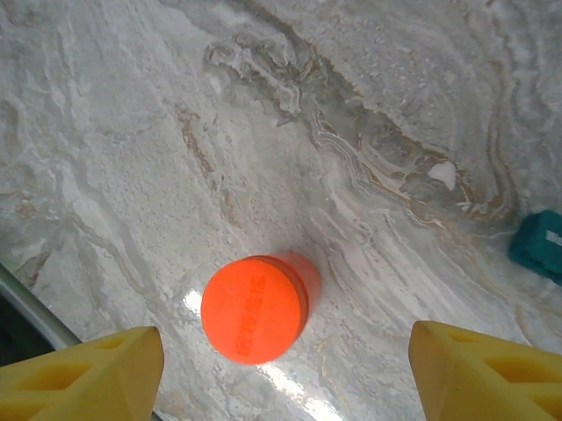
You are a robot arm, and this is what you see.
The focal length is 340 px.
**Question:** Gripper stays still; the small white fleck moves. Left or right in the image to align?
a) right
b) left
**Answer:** b

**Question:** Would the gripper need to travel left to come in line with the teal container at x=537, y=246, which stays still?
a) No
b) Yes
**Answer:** a

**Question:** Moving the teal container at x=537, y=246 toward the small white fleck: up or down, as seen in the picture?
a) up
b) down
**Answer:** a

